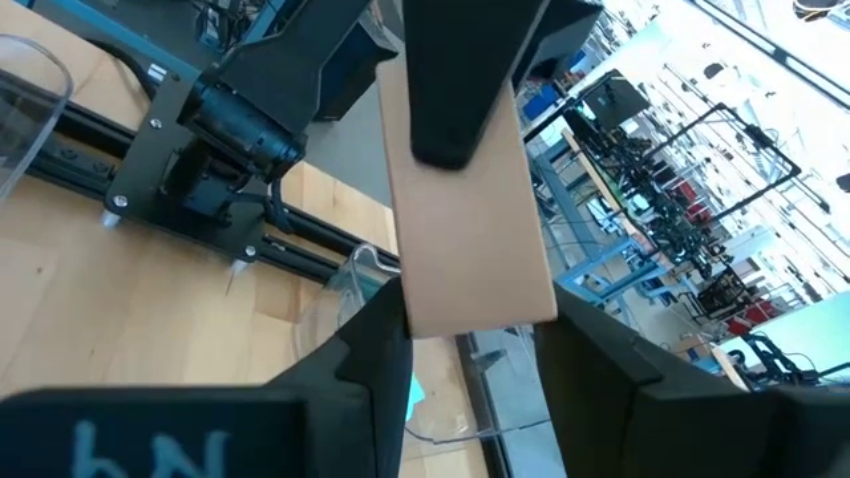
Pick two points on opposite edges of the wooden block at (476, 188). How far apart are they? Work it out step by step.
Actual span ≈ 3.2 cm
Endpoints: (393, 202), (528, 180)
Span in the image = √((528 − 393)² + (202 − 180)²) = 137 px
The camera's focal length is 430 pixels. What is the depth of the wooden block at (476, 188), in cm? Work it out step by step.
Distance = focal length × actual span ÷ span in the image = 430 × 3.2 ÷ 137 = 10.0 cm
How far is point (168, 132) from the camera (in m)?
0.40
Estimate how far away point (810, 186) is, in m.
3.31
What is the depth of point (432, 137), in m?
0.10
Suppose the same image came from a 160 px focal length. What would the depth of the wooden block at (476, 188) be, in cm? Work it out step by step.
Distance = focal length × actual span ÷ span in the image = 160 × 3.2 ÷ 137 = 3.7 cm
